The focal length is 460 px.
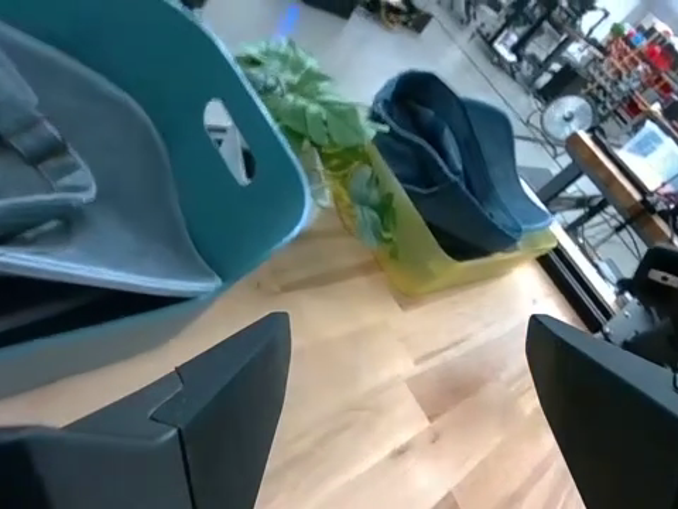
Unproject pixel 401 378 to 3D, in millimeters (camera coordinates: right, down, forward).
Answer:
(51, 99, 363)

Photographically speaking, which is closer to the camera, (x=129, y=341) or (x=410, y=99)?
(x=129, y=341)

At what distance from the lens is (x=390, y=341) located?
38.1cm

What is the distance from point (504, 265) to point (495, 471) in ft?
0.714

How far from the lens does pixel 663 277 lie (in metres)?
0.432

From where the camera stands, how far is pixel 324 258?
40.0cm

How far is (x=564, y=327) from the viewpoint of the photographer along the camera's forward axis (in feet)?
0.309

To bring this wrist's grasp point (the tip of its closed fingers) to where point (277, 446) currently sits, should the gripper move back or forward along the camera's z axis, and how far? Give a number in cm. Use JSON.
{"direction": "forward", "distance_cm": 16.6}

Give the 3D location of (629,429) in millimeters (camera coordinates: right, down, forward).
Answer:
(46, 28, 69)

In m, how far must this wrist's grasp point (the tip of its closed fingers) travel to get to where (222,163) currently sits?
0.201

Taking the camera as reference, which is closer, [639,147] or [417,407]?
[417,407]

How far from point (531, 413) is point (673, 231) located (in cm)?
143.8

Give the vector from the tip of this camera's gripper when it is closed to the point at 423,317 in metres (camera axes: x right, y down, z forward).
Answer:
(0.060, 0.039, 0.317)

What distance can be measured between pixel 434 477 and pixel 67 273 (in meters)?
0.273

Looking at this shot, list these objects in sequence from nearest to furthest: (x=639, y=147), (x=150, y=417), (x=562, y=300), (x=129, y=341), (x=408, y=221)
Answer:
(x=150, y=417), (x=129, y=341), (x=408, y=221), (x=562, y=300), (x=639, y=147)

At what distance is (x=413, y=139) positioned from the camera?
0.385m

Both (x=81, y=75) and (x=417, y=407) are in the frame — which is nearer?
(x=81, y=75)

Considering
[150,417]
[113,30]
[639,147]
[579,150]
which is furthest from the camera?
[639,147]

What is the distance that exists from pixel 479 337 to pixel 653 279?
0.187m

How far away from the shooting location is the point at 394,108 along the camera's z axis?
0.469 m

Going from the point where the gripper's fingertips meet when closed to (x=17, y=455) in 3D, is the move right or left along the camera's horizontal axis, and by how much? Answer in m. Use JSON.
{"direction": "left", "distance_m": 0.043}

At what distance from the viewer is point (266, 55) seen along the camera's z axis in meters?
0.283

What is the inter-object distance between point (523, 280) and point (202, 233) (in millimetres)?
450

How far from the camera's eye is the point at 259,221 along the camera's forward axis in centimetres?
25.3

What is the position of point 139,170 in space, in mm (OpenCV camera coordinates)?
(-121, -51, 290)

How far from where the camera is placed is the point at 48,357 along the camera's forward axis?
0.189 metres

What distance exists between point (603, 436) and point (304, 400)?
24.7 cm
